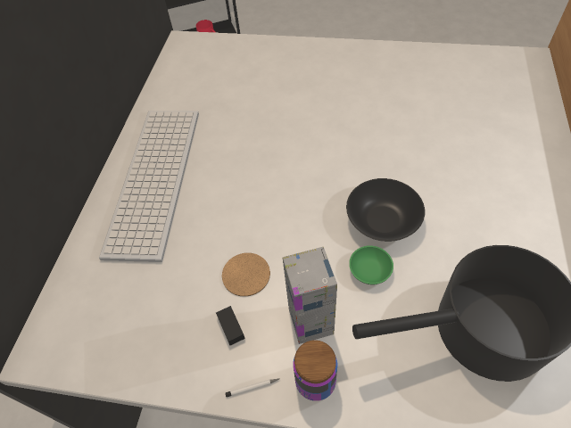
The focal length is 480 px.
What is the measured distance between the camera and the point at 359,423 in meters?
0.77

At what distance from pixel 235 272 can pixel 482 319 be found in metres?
0.47

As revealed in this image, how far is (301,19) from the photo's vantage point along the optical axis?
268.5 cm

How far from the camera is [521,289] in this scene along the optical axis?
0.88 m

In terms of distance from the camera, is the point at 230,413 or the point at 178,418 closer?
the point at 230,413

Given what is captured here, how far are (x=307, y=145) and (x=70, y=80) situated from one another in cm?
52.9

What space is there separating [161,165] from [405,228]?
0.56 metres

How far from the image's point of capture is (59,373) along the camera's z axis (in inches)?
33.36

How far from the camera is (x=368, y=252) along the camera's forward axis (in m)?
0.94

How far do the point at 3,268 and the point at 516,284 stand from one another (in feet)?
3.03

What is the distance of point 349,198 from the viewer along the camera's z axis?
981 millimetres

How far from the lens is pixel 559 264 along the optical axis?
914 mm

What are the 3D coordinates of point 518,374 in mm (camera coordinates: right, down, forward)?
(371, 255, 758)

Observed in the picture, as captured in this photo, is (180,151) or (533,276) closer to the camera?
(533,276)

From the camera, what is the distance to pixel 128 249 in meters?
0.97

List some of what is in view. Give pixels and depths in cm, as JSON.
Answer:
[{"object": "box", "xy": [310, 293], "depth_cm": 70.1}, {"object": "bowl", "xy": [371, 265], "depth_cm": 93.2}, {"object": "block", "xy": [230, 325], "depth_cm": 85.8}, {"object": "coaster", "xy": [245, 275], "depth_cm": 93.6}]

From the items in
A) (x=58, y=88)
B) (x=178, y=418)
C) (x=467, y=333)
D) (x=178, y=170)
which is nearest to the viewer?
(x=467, y=333)

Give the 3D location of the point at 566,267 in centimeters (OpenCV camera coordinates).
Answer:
(53.6, 10.1, 91.0)
